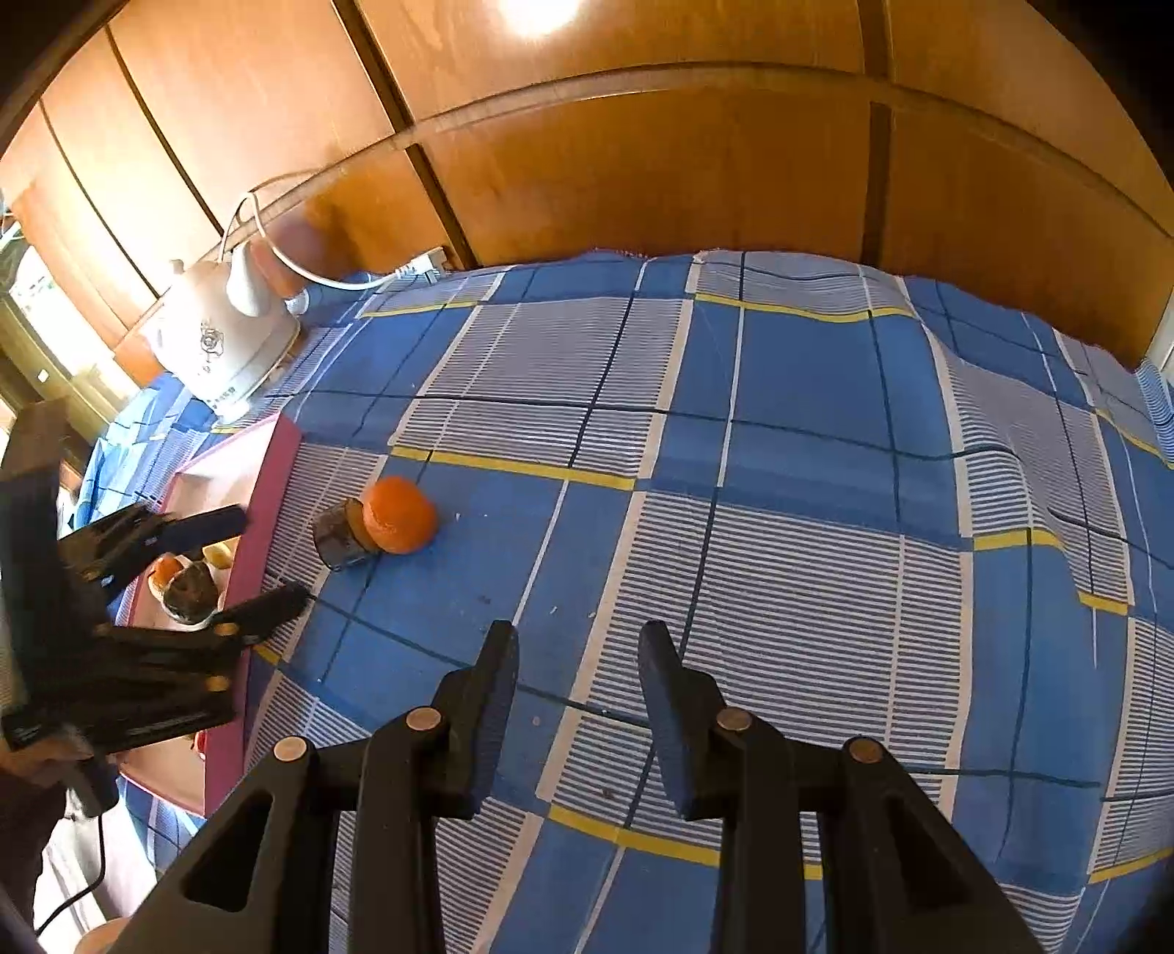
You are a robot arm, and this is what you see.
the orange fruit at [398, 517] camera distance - 8.5 inches
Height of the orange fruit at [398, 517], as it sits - 1.3 inches
